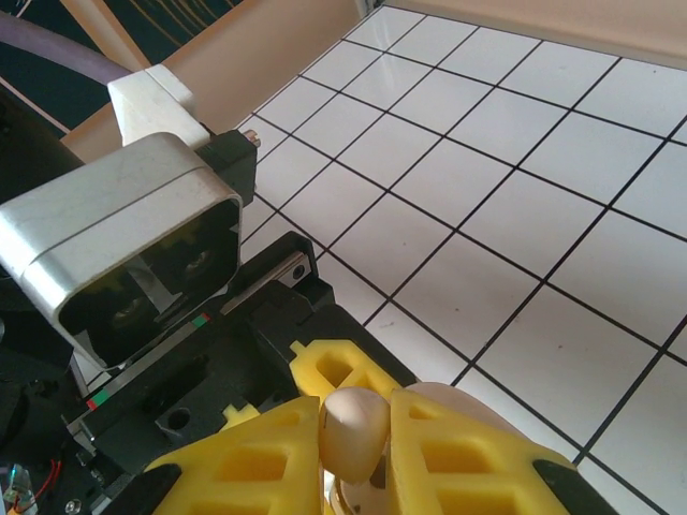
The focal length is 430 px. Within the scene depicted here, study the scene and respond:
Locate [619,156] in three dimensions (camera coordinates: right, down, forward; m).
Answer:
(0.278, -0.106, 0.422)

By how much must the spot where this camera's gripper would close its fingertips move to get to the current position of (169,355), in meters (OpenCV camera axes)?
(-0.054, -0.007, 0.033)

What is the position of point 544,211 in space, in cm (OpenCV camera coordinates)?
(19.8, -4.9, 41.5)

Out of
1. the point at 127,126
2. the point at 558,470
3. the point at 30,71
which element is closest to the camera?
the point at 558,470

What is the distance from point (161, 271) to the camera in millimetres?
85

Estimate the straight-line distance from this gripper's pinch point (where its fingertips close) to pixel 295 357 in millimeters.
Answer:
36

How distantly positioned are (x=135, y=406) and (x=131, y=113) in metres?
0.078

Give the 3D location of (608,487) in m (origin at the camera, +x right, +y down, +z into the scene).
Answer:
(0.181, 0.154, 0.287)

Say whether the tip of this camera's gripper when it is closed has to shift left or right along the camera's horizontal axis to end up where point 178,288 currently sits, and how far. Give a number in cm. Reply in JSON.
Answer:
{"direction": "left", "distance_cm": 3.9}

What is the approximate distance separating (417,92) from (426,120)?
6.2 centimetres

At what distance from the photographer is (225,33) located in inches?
25.77

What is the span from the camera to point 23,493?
0.417 metres

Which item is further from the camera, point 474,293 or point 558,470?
point 474,293

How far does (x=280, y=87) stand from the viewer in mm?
689

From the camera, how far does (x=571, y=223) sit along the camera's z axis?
15.73 inches

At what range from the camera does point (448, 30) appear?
626mm

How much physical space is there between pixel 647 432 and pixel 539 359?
0.274ft

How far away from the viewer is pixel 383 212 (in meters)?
0.478

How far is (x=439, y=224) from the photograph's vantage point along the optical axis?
0.447m

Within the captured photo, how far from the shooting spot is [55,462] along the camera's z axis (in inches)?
16.39

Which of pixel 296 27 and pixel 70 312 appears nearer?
pixel 70 312

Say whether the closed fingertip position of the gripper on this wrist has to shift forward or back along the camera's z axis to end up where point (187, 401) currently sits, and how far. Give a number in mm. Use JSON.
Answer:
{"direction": "forward", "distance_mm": 25}

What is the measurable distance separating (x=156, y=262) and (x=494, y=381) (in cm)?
32.5

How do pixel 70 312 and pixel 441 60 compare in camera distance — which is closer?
pixel 70 312

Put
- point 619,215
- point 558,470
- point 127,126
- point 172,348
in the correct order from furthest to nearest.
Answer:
1. point 619,215
2. point 172,348
3. point 127,126
4. point 558,470

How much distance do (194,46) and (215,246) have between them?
0.659m

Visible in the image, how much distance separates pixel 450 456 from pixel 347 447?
1.9cm
